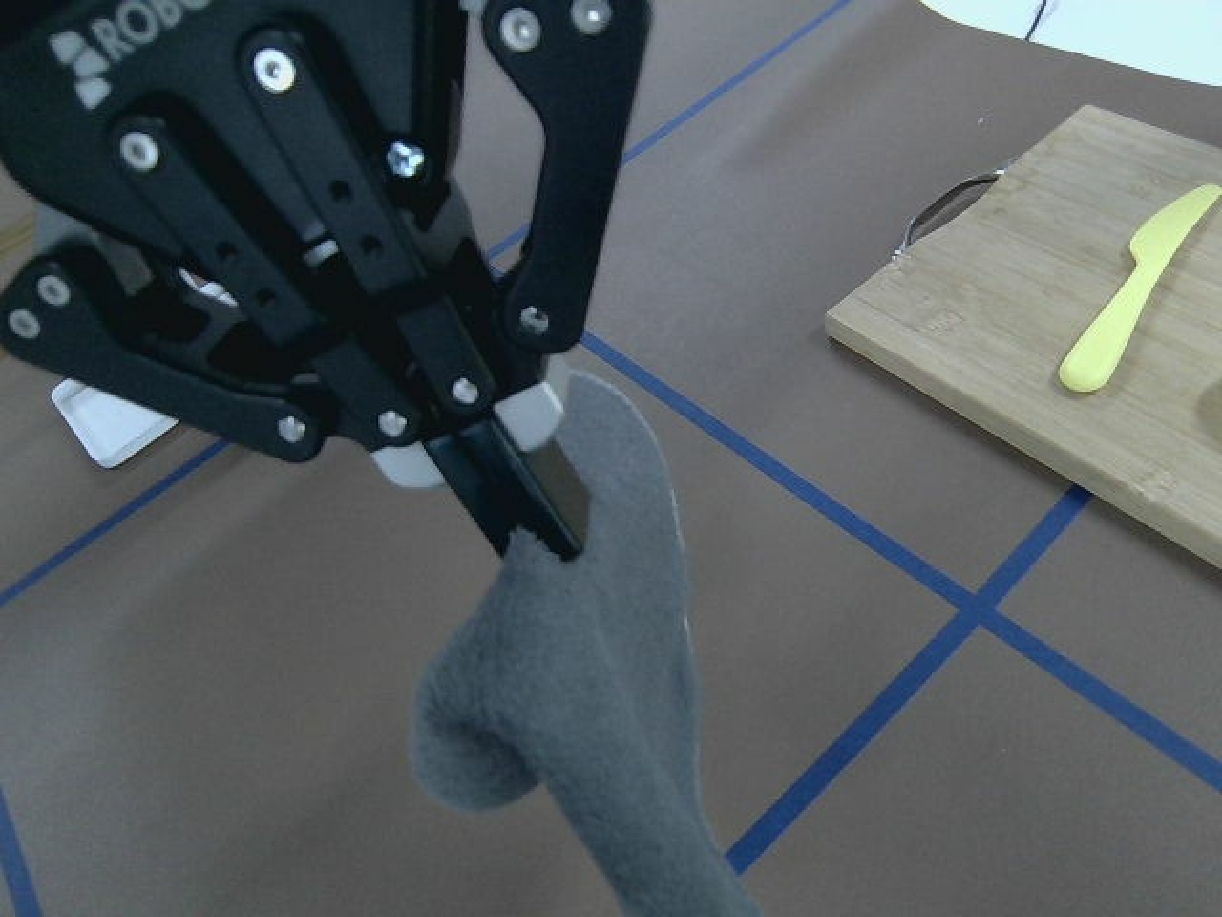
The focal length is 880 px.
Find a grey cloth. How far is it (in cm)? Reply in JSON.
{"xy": [562, 688], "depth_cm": 18.9}
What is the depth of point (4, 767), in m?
0.449
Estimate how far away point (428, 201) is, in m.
0.146
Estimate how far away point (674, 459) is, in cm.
47.5
